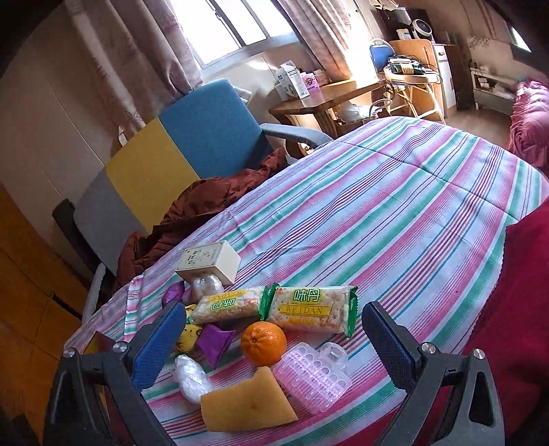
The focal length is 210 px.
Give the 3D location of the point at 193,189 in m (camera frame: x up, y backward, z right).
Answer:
(0.164, -0.634, -0.260)

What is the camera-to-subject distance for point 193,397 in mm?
180

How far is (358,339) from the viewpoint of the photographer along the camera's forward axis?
0.18 meters

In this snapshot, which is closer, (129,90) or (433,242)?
(433,242)

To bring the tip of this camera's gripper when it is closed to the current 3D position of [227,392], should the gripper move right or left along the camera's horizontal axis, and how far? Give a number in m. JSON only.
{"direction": "left", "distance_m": 0.042}

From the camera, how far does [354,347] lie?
181mm

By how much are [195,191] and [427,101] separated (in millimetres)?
1901

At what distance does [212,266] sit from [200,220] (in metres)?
0.29

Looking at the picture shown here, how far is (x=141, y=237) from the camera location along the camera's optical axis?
0.62 meters

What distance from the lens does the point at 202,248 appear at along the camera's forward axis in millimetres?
335

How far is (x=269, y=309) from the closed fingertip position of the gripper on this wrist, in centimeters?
12.5

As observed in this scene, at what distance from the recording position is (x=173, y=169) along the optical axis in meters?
0.86

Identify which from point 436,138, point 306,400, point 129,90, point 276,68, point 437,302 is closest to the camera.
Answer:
point 306,400

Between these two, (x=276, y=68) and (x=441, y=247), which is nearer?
(x=441, y=247)

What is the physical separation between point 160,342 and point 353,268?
22.5cm

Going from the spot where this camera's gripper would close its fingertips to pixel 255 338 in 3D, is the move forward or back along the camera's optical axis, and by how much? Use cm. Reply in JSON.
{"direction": "forward", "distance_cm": 6.2}

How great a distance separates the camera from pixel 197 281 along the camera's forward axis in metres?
0.30

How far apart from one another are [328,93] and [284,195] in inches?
32.39

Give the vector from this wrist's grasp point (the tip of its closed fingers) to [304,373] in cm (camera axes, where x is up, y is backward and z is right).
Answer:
(-7.7, -2.5, 2.5)

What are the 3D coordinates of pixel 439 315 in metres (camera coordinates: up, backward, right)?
(-0.075, -0.153, 0.166)

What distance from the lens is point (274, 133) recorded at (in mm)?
829

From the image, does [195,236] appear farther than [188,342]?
Yes

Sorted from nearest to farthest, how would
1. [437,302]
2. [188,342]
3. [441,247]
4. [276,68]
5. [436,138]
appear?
[437,302]
[441,247]
[188,342]
[436,138]
[276,68]

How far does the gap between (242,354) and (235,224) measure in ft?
0.88

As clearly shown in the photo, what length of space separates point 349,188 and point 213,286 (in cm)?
27.3

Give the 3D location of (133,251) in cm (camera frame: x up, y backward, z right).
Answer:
(-3.7, -61.0, -47.8)

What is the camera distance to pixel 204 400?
0.472 feet
